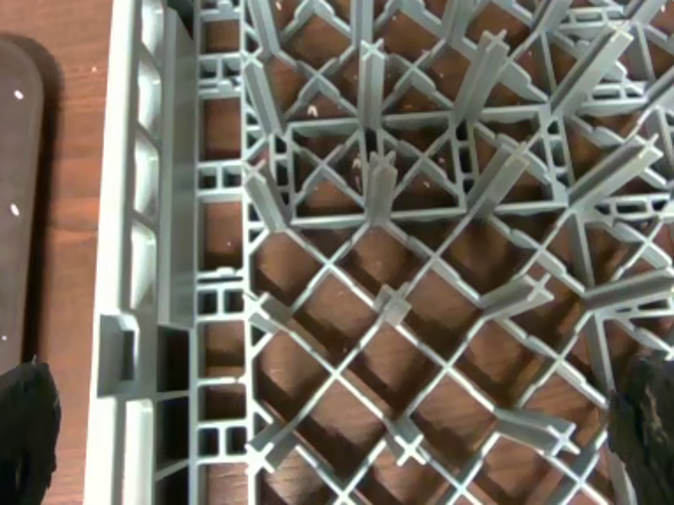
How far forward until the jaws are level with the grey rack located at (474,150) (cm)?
22.0 centimeters.
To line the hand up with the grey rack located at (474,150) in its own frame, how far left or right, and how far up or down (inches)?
Move the gripper 3.1 inches right and 1.3 inches down.
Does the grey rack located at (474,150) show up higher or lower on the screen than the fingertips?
In the image, the grey rack located at (474,150) appears higher than the fingertips.
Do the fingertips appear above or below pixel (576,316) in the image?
In the image, the fingertips are below pixel (576,316).
